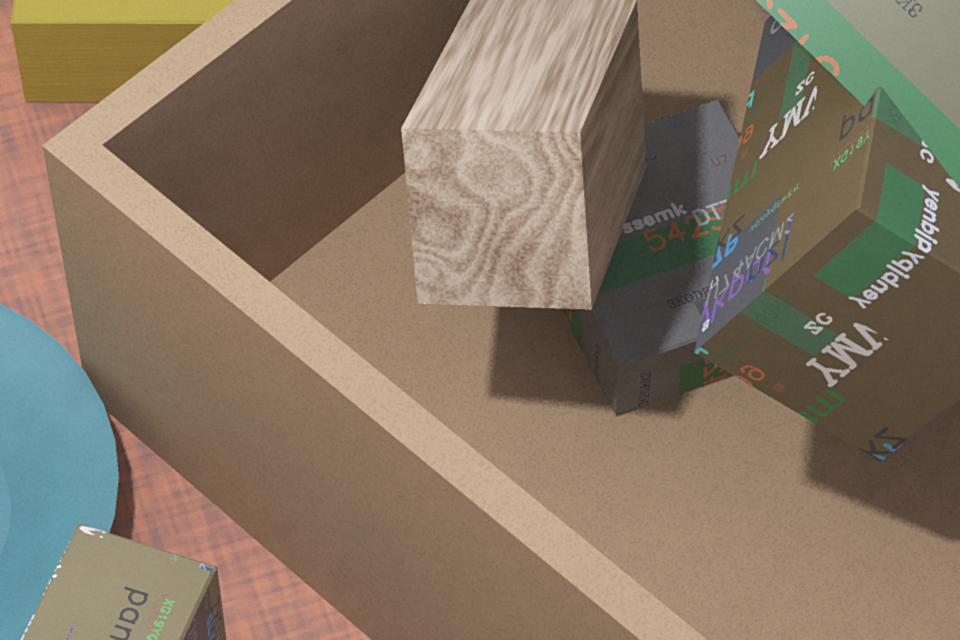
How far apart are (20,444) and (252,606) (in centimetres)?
8.6

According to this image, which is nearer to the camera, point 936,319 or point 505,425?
point 936,319

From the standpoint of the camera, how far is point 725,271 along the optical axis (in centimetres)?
90.5

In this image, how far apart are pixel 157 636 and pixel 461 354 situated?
7.12 inches

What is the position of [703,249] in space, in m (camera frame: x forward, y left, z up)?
(0.982, -0.066, 0.021)

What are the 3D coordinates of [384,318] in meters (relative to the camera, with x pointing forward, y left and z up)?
(1.000, 0.029, 0.000)

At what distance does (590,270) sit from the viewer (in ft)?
2.99

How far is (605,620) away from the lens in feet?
2.66

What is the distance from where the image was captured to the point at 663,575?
949mm

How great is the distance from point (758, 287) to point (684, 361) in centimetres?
9.7

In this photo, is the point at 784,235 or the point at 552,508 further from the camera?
the point at 552,508

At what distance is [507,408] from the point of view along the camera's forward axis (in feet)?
3.22

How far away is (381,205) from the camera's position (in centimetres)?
102.4

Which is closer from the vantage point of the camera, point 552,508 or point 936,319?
point 936,319

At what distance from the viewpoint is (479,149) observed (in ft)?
2.95

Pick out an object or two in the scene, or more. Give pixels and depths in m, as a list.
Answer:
- block (526,153): 0.896 m

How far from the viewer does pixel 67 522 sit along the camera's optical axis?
94.6 cm

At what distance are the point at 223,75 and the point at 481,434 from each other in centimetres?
13.8
